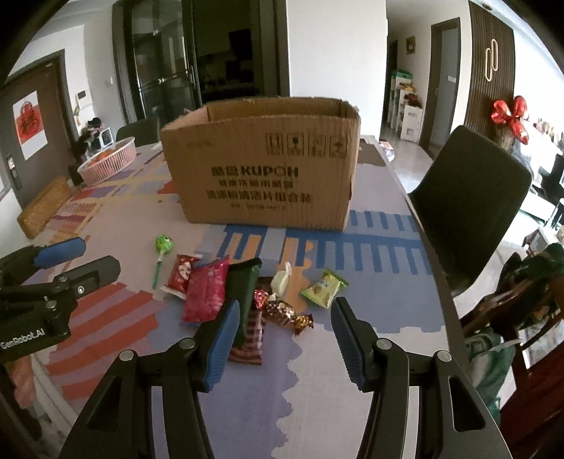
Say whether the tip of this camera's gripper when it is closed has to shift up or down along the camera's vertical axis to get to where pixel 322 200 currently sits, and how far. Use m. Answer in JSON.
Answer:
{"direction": "up", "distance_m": 0.086}

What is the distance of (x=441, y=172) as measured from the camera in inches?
22.36

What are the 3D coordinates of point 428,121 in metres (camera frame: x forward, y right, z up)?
(2.406, 2.201, 1.869)

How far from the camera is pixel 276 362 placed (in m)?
0.172

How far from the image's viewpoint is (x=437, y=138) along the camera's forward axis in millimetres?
2409

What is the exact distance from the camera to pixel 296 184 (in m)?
0.238

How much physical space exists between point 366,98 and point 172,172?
133.5 cm

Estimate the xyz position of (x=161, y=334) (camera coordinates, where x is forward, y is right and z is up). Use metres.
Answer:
(0.188, -0.130, -0.096)

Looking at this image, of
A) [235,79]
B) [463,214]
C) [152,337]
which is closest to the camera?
[152,337]

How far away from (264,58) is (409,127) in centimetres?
264.7

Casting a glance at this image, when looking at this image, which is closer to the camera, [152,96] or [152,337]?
[152,337]

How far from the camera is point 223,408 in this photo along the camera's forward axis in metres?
0.140

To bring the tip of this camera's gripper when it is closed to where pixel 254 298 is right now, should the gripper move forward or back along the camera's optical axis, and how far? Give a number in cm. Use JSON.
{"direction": "forward", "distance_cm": 6.9}

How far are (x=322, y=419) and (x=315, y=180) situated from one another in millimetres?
234

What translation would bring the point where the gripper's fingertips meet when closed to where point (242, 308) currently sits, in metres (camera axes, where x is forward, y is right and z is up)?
(0.054, -0.039, -0.021)

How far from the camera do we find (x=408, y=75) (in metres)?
2.462

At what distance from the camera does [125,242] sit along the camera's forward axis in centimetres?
29.3

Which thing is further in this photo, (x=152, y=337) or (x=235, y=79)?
(x=235, y=79)

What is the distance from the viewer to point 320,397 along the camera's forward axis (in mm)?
146

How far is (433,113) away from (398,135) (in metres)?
0.789

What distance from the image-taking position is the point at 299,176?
0.753 ft

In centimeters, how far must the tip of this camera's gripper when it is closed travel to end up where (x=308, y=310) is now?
8.7

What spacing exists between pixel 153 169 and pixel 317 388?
0.623 m

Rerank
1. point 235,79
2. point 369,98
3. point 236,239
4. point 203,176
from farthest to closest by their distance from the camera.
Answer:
point 235,79 → point 369,98 → point 236,239 → point 203,176

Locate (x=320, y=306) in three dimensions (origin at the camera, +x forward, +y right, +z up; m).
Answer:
(0.210, 0.036, -0.063)

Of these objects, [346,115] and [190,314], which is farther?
[346,115]

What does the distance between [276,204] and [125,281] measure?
0.762 ft
